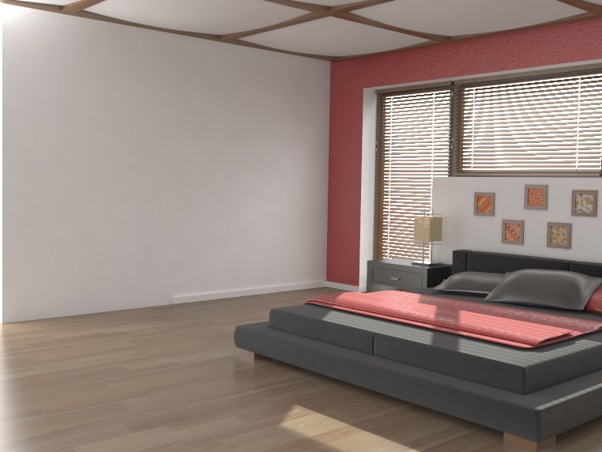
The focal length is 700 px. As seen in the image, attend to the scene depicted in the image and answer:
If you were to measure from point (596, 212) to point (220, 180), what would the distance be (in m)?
3.33

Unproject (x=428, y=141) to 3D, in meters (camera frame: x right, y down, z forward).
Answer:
(1.24, -0.82, 6.76)

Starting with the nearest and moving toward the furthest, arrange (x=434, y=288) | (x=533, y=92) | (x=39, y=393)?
(x=39, y=393) → (x=434, y=288) → (x=533, y=92)

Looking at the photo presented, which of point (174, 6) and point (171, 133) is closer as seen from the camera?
point (174, 6)

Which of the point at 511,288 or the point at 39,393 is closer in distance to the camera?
the point at 39,393

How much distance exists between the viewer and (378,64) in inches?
274

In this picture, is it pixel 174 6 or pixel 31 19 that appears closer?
pixel 174 6

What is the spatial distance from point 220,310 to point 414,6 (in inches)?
118

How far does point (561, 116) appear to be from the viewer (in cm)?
577

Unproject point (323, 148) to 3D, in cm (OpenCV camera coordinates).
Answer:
(24, -83, 751)

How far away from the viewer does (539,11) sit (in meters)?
4.86

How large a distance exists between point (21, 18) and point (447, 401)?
4.27 metres

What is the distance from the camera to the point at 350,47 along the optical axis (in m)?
6.12

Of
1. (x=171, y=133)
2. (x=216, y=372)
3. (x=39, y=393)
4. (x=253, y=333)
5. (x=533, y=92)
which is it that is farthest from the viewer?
(x=171, y=133)

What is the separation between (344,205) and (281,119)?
1.12m

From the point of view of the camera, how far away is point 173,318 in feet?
18.8

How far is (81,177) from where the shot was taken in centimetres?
577

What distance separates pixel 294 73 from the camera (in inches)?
283

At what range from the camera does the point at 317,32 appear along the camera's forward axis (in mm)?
5676

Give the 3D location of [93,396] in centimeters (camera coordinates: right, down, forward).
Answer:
(-107, 88, 364)

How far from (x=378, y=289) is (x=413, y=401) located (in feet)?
10.0

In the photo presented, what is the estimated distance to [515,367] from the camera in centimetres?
318

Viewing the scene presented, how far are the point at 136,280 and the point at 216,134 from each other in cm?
155
